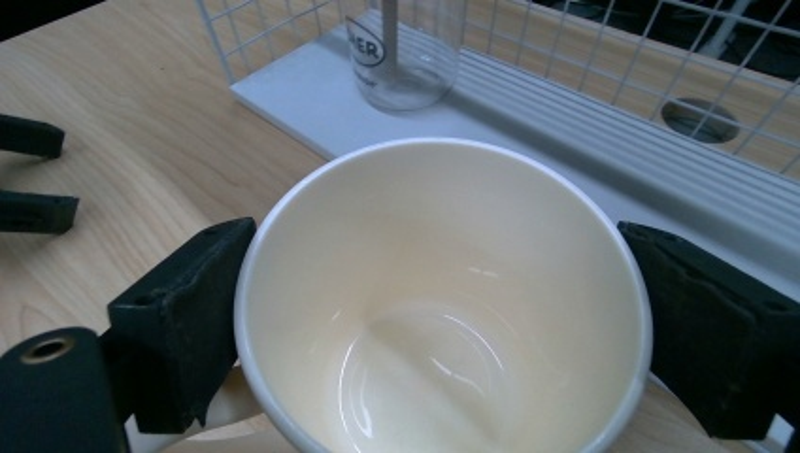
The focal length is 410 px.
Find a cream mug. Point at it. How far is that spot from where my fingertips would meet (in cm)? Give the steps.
Where the fingertips would meet: at (431, 250), depth ≈ 11.2 cm
Cream mug: at (442, 314), depth ≈ 13.9 cm
Forward = object depth − fingertip depth = 13.9 − 11.2 = 2.7 cm
Right of the fingertips ≈ 0.6 cm
Down from the fingertips ≈ 2.3 cm
Distance = √(forward² + right² + down²) = √(2.7² + 0.6² + 2.3²) = 3.6 cm
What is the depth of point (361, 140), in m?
0.264
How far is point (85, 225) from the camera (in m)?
0.254
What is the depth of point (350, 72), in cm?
31.0
